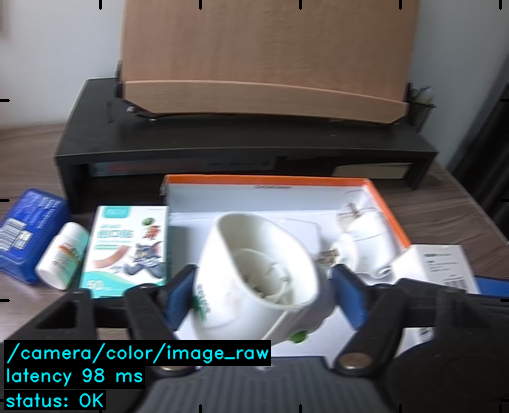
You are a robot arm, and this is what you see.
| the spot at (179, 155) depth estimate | 286 millimetres |
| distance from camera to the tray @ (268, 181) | 319 millimetres |
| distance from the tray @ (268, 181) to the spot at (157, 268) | 147 millimetres |
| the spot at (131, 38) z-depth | 265 millimetres |
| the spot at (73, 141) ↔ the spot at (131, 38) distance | 120 millimetres |
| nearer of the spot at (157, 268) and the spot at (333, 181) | the spot at (157, 268) |
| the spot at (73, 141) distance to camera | 260 millimetres |
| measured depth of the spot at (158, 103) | 296 millimetres |
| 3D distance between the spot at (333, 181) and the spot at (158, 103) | 209 millimetres |
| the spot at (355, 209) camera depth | 336 millimetres |
